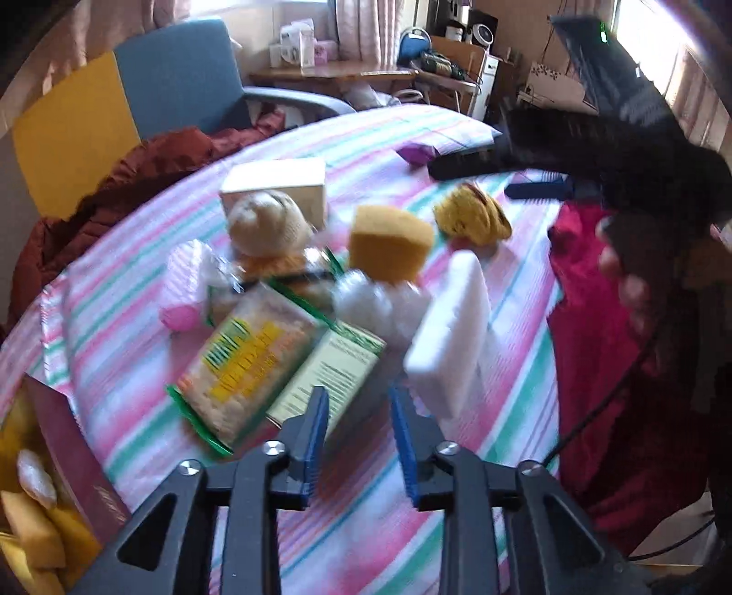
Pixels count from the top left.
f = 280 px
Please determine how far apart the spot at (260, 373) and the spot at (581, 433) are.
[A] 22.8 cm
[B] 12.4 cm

[A]

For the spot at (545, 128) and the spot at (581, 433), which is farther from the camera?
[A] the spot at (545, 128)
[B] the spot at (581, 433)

[B]

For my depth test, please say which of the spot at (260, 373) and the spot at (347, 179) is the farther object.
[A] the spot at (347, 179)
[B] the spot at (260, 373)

[A]

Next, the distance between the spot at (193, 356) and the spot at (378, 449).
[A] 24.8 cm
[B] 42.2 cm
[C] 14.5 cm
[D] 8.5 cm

[C]

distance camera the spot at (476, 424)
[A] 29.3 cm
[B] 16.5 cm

[B]

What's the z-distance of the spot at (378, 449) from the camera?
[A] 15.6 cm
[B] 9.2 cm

[A]

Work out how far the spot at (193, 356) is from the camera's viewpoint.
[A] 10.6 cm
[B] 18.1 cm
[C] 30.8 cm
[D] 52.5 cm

[B]

